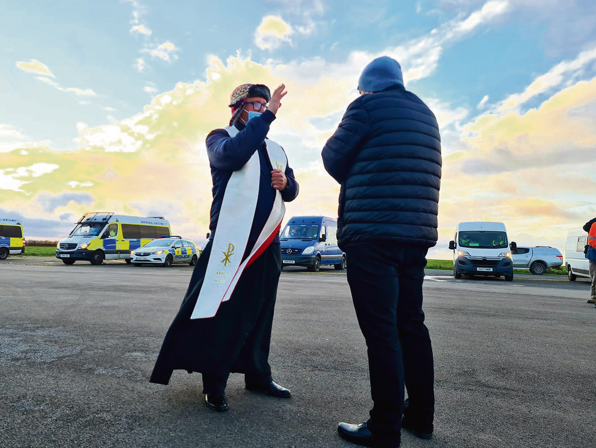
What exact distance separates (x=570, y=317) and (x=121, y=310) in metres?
6.47

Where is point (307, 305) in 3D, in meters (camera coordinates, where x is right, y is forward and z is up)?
(0.15, 7.44, -1.27)

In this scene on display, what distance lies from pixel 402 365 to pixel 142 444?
125 centimetres

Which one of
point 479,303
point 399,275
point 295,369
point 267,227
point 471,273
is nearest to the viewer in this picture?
point 399,275

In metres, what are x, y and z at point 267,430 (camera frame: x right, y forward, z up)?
(-0.15, 2.36, -1.02)

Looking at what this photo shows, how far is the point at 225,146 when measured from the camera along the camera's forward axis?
106 inches

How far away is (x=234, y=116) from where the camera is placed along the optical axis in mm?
2957

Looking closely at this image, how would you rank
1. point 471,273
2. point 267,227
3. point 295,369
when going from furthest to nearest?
point 471,273 → point 295,369 → point 267,227

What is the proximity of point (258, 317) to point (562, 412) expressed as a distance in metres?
1.90

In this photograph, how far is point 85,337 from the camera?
4.47 meters

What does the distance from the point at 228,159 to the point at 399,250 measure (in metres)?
1.09

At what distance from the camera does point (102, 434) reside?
225 cm

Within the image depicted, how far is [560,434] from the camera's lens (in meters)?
2.51

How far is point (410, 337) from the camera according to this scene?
96.0 inches

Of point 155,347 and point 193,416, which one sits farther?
point 155,347

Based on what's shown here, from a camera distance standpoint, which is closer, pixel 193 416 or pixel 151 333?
pixel 193 416

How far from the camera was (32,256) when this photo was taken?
32274mm

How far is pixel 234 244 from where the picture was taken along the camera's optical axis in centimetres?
277

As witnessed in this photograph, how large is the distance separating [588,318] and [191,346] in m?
6.72

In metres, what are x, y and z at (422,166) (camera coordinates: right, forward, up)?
(0.63, 2.42, 0.29)

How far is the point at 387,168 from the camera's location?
7.71 feet

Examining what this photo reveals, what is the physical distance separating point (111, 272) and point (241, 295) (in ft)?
46.6

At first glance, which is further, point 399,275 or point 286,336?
point 286,336
